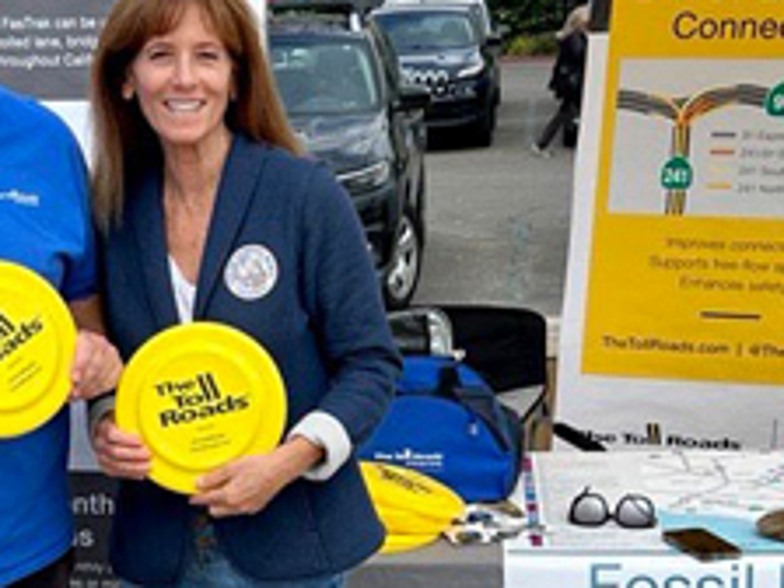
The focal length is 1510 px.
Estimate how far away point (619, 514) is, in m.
3.051
